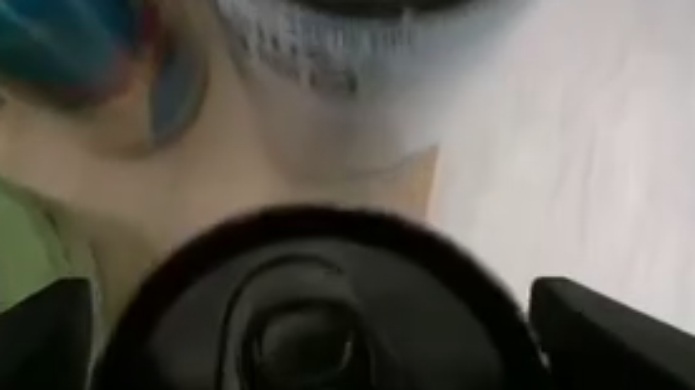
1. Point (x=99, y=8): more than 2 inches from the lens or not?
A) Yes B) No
A)
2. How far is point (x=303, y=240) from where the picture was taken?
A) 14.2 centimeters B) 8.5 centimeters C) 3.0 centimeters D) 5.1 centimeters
B)
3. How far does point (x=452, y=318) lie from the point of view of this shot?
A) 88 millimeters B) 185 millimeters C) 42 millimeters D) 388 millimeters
A)
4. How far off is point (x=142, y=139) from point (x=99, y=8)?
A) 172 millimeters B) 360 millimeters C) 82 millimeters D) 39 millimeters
C)
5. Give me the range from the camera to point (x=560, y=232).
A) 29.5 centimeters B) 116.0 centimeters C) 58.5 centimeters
A)
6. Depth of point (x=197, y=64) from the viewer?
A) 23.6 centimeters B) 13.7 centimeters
A)
